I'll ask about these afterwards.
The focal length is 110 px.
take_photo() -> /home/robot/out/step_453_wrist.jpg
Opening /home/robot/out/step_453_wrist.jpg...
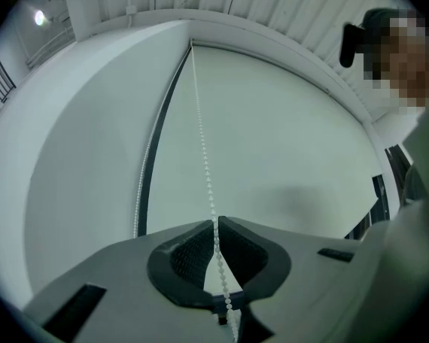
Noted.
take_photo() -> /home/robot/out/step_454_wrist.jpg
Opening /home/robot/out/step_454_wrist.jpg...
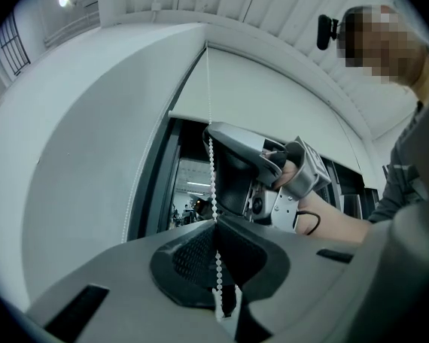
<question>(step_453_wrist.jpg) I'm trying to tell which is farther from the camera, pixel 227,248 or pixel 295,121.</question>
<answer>pixel 295,121</answer>
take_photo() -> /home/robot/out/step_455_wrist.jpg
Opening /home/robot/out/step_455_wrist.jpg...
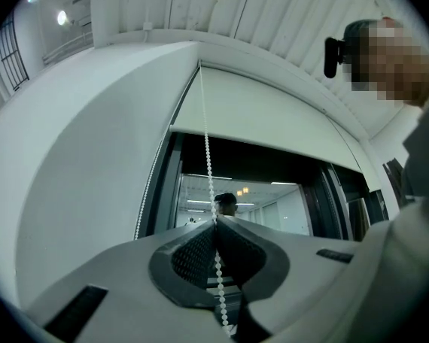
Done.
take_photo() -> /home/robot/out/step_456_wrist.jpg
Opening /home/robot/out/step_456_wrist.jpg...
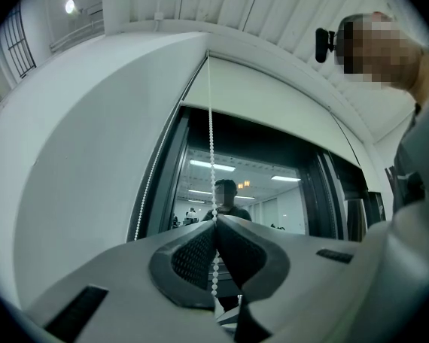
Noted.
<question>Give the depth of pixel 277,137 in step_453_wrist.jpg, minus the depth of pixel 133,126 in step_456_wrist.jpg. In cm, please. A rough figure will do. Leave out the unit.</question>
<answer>17</answer>
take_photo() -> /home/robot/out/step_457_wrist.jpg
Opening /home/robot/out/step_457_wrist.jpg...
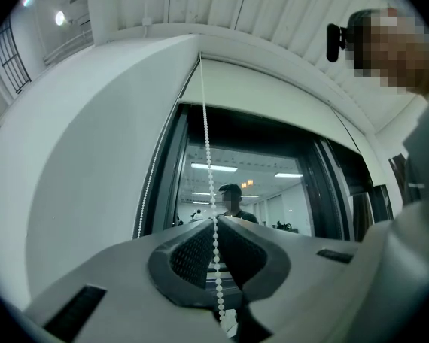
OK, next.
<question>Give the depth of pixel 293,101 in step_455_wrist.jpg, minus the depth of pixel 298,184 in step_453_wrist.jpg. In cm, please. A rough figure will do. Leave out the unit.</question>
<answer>52</answer>
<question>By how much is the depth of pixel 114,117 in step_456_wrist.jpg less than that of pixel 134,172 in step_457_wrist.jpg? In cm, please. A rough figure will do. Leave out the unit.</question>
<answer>10</answer>
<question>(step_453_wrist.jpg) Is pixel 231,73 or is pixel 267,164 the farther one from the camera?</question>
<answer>pixel 231,73</answer>
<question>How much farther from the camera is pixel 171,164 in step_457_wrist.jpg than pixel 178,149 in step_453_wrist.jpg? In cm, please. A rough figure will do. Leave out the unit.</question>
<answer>7</answer>
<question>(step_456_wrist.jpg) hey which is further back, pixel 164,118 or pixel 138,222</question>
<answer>pixel 164,118</answer>
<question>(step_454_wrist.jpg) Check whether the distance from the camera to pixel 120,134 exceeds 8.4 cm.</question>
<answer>yes</answer>
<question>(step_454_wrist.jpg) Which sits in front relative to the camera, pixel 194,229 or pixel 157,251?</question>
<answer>pixel 157,251</answer>
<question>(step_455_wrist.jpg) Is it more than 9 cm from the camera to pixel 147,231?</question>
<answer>yes</answer>
